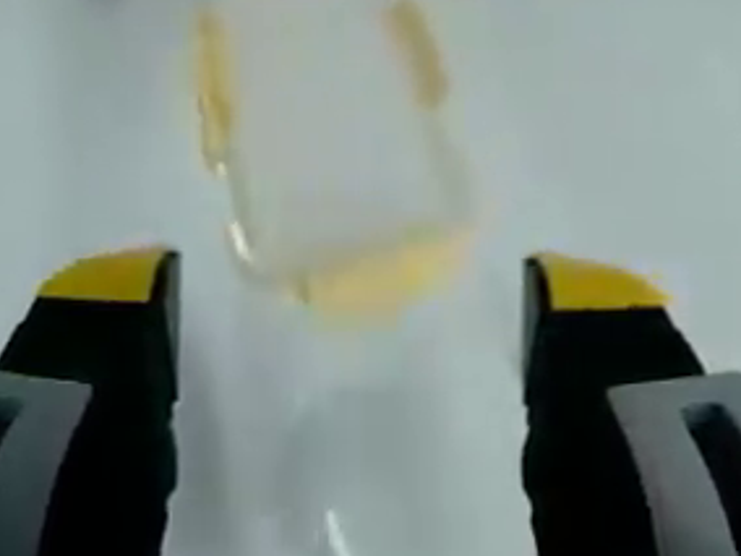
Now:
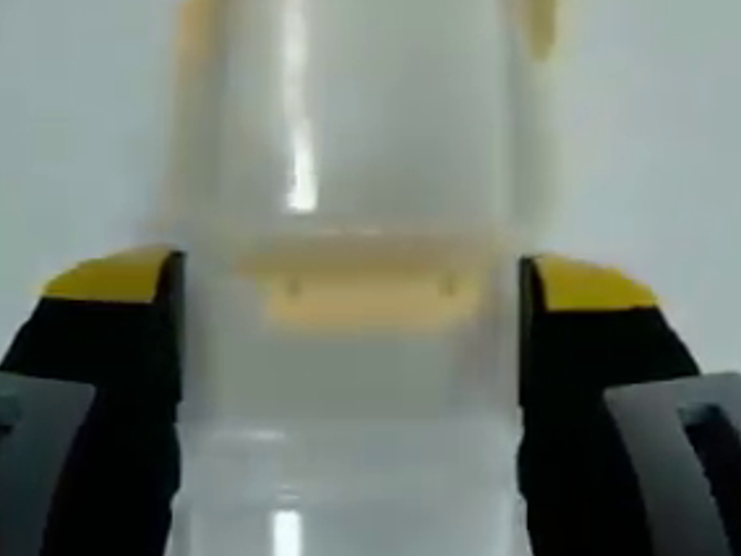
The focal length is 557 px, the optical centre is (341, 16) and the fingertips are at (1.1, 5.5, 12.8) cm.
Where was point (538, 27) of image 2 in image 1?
[437, 100]
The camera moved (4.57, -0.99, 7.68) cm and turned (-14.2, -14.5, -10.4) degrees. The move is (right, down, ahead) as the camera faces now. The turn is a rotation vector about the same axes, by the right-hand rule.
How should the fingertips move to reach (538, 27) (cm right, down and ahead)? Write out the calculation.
In image 1: (437, 100)
Lens distortion: too large to triangulate
Depth by eye ≈ 17.4 cm
Right of the camera ≈ 6.4 cm
Down from the camera ≈ 0.4 cm
Offset = (right, down, depth) - fingertips = (6.4, 0.4, 17.4) - (1.1, 5.5, 12.8) = (5.3, -5.1, 4.6) cm
Would the fingertips close on that exact spot? no
